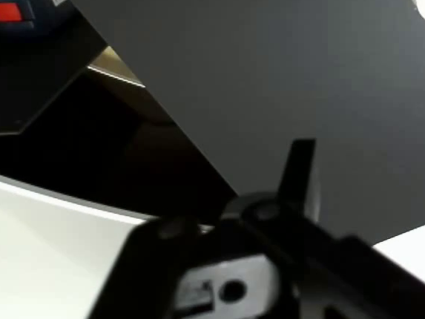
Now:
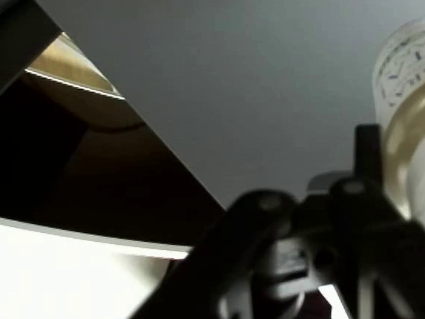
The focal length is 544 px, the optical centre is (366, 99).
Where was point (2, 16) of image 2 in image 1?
[69, 21]
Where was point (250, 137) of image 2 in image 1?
[253, 130]
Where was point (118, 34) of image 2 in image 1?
[146, 43]
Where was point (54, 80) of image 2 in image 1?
[114, 77]
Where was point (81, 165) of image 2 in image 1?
[135, 153]
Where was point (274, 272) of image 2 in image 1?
on the gripper
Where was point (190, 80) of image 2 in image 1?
[203, 81]
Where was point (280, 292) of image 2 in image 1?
on the gripper
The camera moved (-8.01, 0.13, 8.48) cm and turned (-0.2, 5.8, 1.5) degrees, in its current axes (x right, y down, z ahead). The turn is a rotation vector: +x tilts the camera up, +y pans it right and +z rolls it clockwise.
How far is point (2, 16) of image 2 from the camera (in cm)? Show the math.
Match in image 1: (69, 21)
Lens distortion: small
Corrected for the turn = (69, 21) rotated by (0.2, -5.8, -1.5) degrees = (-9, 23)
Shift in x = -9 − 2 = -11 px
Pixels from centre = -9 − 366 = -375 px
Depth = (focal length × move right − pixels from centre × move ahead) / shift = (544 × (-8.01) − (-375) × 8.48) / (-11) = (-4357.44 − (-3180)) / (-11) = -1177.44 / (-11) = 107.0 cm
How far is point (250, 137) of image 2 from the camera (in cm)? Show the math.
Match in image 1: (253, 130)
Lens distortion: small
Corrected for the turn = (253, 130) rotated by (0.2, -5.8, -1.5) degrees = (195, 133)
Shift in x = 195 − 250 = -55 px
Pixels from centre = 195 − 366 = -171 px
Depth = (focal length × move right − pixels from centre × move ahead) / shift = (544 × (-8.01) − (-171) × 8.48) / (-55) = (-4357.44 − (-1450.08)) / (-55) = -2907.36 / (-55) = 52.9 cm
